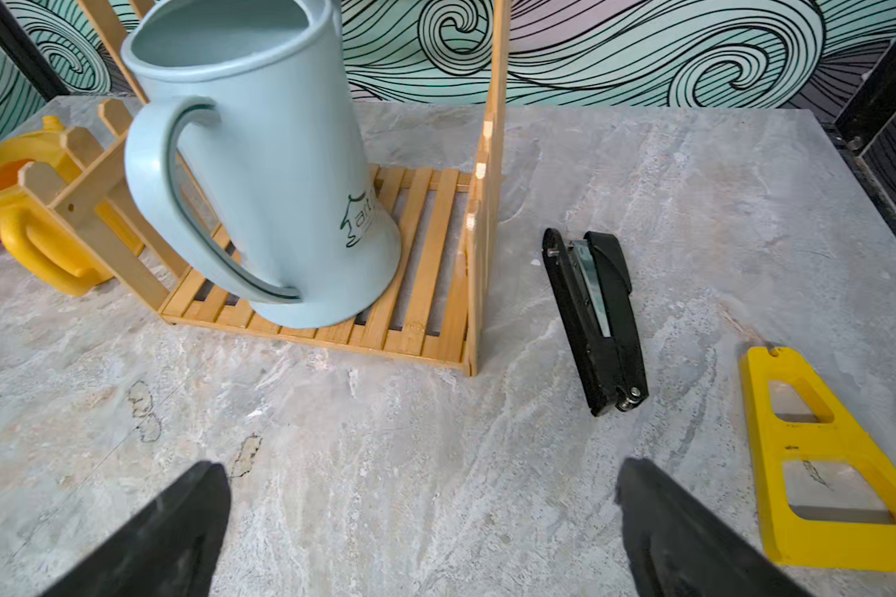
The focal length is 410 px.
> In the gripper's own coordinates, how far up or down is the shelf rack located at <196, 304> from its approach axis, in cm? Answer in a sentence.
For the arm to point straight at the shelf rack located at <196, 304>, its up/down shift in the end effector's frame is 12.1cm down.
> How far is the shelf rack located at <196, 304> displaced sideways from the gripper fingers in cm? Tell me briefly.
Approximately 20.2cm to the left.
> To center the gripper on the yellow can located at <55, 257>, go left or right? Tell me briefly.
Left, that's it.
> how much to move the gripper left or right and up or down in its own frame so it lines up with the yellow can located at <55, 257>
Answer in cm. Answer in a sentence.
The sideways and vertical offset from the gripper's axis to the yellow can located at <55, 257> is 32.3cm to the left and 8.0cm down.
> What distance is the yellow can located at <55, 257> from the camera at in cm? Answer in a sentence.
The yellow can located at <55, 257> sits about 36.2cm away.
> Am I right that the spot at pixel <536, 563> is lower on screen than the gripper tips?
Yes.
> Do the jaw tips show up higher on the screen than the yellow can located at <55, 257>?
No.
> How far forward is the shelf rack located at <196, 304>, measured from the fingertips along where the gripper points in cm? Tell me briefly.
Close to 24.7cm.
